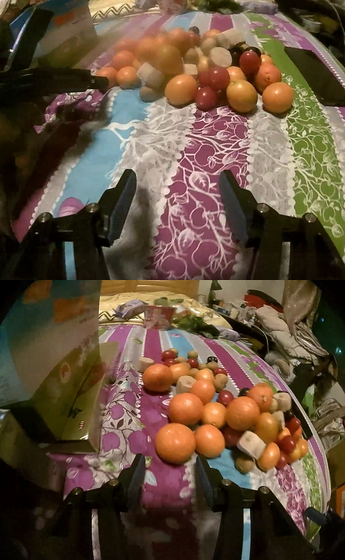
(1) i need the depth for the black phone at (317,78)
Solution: I'd estimate 189 millimetres.
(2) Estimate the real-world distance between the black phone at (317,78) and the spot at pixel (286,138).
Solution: Roughly 148 millimetres.
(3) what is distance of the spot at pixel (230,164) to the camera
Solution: That's 145 millimetres.
